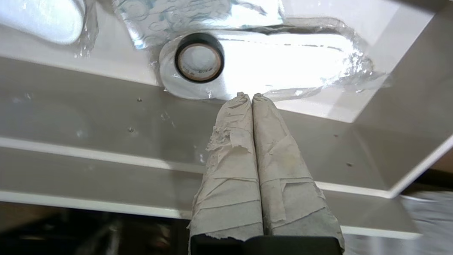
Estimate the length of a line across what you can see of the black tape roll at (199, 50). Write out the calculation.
Real size ≈ 6.5 cm
Edges: (199, 32), (199, 82)
Size in the image = 82 - 32 = 50 px
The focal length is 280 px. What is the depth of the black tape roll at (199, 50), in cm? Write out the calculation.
Depth = focal length · real size / size in the image = 280 · 6.5 / 50 = 36.4 cm
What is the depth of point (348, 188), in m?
0.40
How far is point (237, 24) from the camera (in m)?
0.35
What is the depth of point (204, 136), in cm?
40.0
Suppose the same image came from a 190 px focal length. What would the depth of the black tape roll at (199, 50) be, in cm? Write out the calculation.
Depth = focal length · real size / size in the image = 190 · 6.5 / 50 = 24.7 cm
